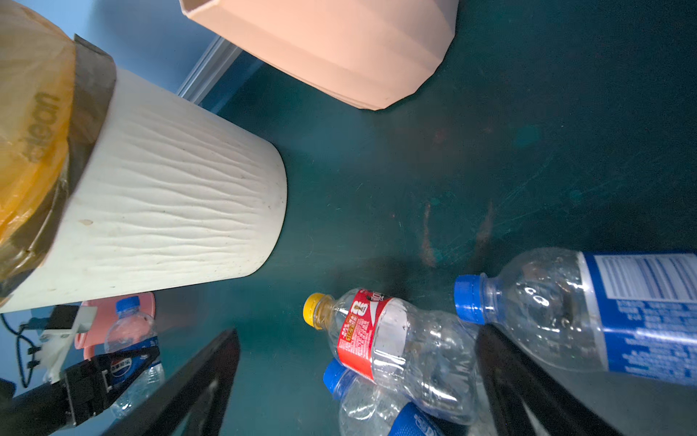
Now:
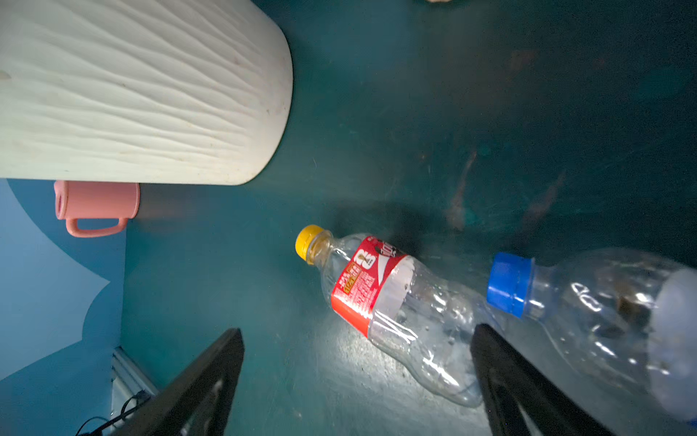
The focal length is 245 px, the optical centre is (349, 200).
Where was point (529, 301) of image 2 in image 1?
[485, 307]
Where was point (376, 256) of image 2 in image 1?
[368, 303]
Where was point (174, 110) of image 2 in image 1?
[198, 221]
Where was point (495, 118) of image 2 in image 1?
[435, 177]
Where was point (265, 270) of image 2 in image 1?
[280, 351]
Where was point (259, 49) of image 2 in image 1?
[258, 164]
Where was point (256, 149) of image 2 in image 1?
[263, 239]
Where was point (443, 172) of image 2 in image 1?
[410, 224]
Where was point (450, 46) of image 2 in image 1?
[393, 136]
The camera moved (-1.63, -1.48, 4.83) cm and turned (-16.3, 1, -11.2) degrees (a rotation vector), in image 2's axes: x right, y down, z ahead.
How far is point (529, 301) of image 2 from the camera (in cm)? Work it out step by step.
Match in image 1: (485, 307)
Lens distortion: small
Corrected for the turn = (485, 307) rotated by (16.3, -1, 11.2) degrees = (453, 252)
Parallax in x = 453 - 529 = -76 px
Pixels from centre = 453 - 349 = 104 px
Depth = (focal length · move right - pixels from centre · move ahead) / parallax = (245 · (-1.63) - 104 · 4.83) / (-76) = (-399.35 - 502.32) / (-76) = -901.67 / (-76) = 11.9 cm
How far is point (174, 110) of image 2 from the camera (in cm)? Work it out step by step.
Match in image 1: (198, 221)
Lens distortion: small
Corrected for the turn = (198, 221) rotated by (16.3, -1, 11.2) degrees = (192, 119)
Parallax in x = 192 - 174 = 18 px
Pixels from centre = 192 - 349 = -157 px
Depth = (focal length · move right - pixels from centre · move ahead) / parallax = (245 · (-1.63) - (-157) · 4.83) / 18 = (-399.35 - (-758.31)) / 18 = 358.96 / 18 = 19.9 cm
